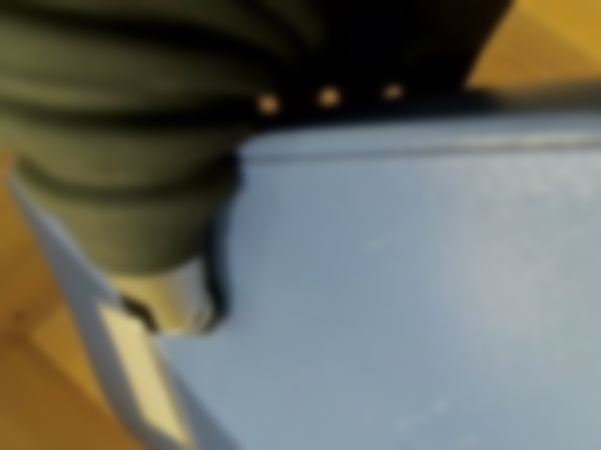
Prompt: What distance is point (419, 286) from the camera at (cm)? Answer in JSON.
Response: {"estimate_cm": 7.0}

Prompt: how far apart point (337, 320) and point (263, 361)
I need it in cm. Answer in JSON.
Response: {"estimate_cm": 3.7}

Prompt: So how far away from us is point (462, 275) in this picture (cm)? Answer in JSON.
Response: {"estimate_cm": 6.5}

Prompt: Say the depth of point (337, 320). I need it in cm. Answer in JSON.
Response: {"estimate_cm": 8.3}

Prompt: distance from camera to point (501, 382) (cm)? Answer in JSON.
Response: {"estimate_cm": 7.1}

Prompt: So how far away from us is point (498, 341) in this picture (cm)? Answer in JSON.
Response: {"estimate_cm": 6.7}

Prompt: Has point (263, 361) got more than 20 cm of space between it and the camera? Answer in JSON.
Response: {"estimate": false}

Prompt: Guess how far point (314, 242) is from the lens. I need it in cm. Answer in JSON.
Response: {"estimate_cm": 7.7}

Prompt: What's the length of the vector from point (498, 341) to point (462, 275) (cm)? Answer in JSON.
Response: {"estimate_cm": 1.8}

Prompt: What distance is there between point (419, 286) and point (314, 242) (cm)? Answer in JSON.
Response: {"estimate_cm": 2.7}

